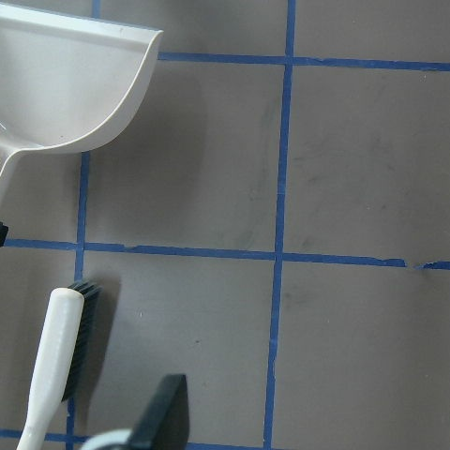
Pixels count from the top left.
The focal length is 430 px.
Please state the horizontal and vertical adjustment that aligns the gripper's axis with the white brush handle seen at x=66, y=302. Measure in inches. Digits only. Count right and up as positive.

-10.0, -2.2

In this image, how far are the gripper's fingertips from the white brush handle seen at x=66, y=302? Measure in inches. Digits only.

15.9

